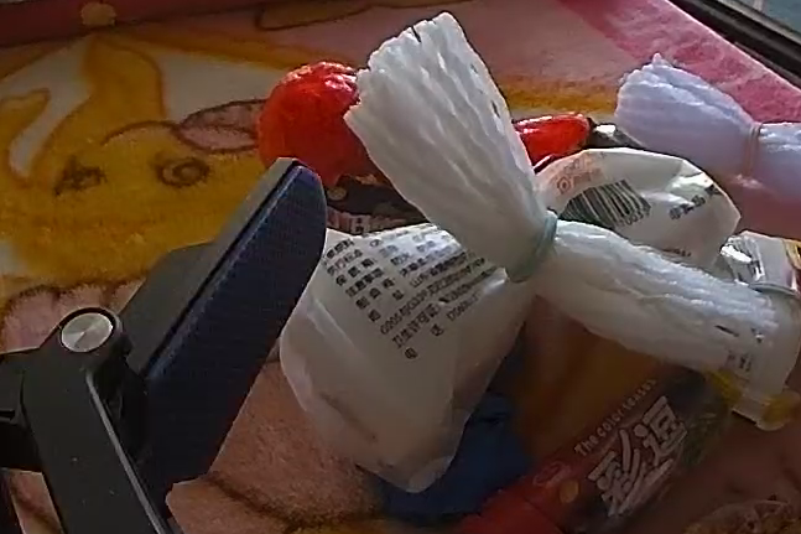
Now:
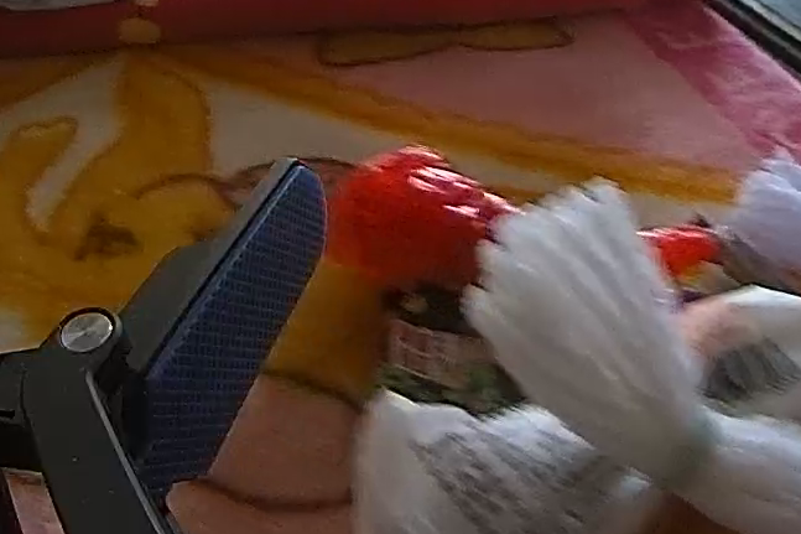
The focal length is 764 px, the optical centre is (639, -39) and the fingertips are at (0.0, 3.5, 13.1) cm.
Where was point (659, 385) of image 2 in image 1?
[499, 178]
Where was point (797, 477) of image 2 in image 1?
[635, 272]
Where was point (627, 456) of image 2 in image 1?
[484, 248]
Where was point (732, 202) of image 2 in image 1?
[616, 105]
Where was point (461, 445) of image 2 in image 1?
[352, 248]
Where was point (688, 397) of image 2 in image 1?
[530, 194]
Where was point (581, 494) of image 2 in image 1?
[448, 283]
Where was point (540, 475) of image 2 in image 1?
[413, 266]
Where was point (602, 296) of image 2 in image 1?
[444, 98]
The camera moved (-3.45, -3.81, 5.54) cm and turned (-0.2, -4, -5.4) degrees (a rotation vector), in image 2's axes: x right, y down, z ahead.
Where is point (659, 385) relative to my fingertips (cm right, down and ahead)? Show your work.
Same point in image 1: (499, 178)
Lens distortion: too large to triangulate
Depth ≈ 15.1 cm
Right of the camera ≈ 0.4 cm
Down from the camera ≈ 9.4 cm
Offset = (right, down, depth) − fingertips = (0.4, 9.4, 15.1) − (0.0, 3.5, 13.1) = (0.4, 5.9, 2.0) cm
Between the fingers? no
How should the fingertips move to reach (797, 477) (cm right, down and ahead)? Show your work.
Same point in image 1: (635, 272)
Lens distortion: too large to triangulate
Depth ≈ 15.5 cm
Right of the camera ≈ 3.9 cm
Down from the camera ≈ 12.8 cm
Offset = (right, down, depth) − fingertips = (3.9, 12.8, 15.5) − (0.0, 3.5, 13.1) = (3.9, 9.3, 2.4) cm
Between the fingers? no
